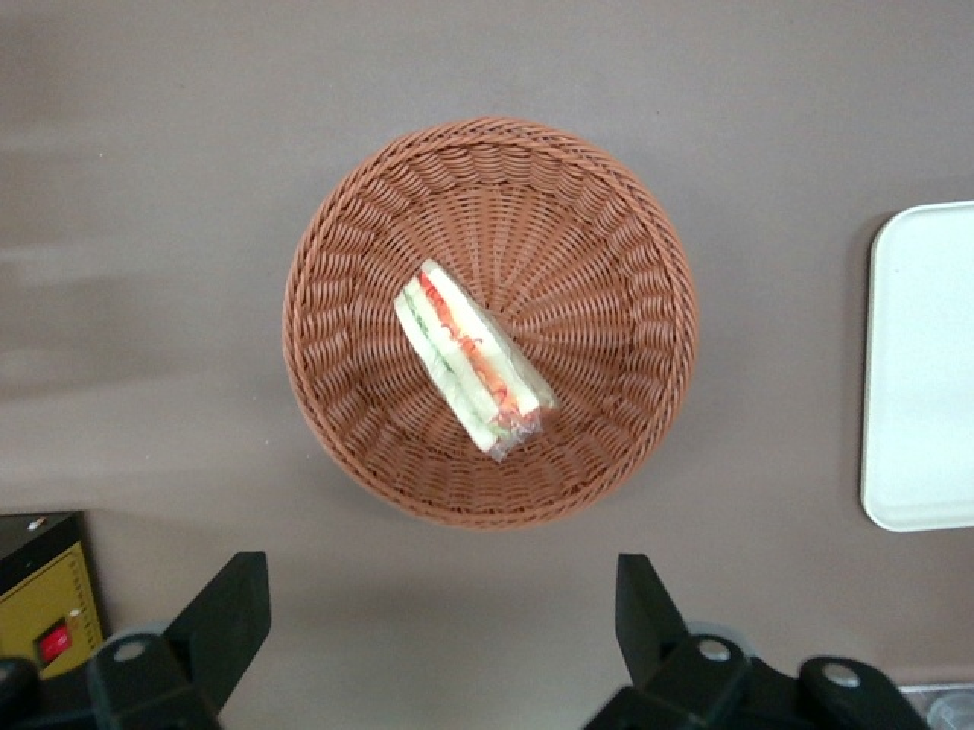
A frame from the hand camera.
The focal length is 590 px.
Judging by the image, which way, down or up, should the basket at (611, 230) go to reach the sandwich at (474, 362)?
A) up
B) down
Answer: B)
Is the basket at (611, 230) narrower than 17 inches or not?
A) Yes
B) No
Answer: A)
